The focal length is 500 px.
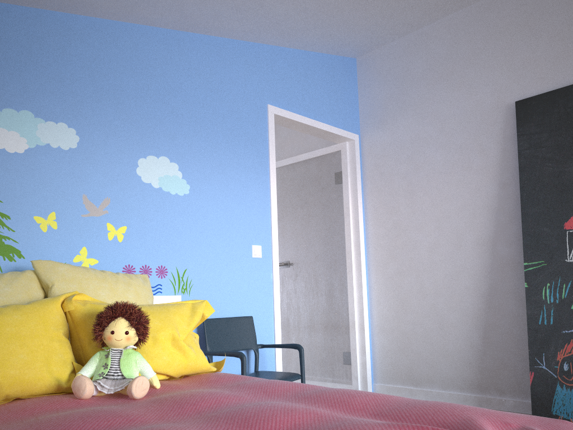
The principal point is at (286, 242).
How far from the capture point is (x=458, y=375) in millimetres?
3474

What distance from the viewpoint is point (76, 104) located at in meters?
2.51

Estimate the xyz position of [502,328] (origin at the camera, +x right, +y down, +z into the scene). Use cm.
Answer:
(143, 57, 327)

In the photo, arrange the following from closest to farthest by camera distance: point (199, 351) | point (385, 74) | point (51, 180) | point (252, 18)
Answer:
point (199, 351)
point (51, 180)
point (252, 18)
point (385, 74)

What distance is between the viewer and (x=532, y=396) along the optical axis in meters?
2.92

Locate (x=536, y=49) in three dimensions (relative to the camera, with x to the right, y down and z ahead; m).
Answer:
(1.63, -1.25, 3.22)

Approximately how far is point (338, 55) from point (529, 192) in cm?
193

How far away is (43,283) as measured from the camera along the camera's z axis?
209cm

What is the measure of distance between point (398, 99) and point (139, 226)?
237 centimetres

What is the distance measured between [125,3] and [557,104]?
2.59 m

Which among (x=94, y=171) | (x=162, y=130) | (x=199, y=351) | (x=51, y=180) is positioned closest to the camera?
(x=199, y=351)

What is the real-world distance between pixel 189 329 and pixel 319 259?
2.37m

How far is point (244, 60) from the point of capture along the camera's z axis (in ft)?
11.1

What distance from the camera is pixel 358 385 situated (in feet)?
12.9

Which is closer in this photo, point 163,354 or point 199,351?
point 163,354

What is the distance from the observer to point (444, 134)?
3.66 m

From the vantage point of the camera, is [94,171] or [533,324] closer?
[94,171]

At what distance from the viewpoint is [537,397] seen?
2896 millimetres

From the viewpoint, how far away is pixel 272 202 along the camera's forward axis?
133 inches

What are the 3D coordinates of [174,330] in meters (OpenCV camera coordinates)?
(-0.44, 0.34, 1.94)

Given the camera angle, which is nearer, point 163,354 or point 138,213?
point 163,354

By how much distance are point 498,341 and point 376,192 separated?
4.86 feet

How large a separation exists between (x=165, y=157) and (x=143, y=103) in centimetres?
32
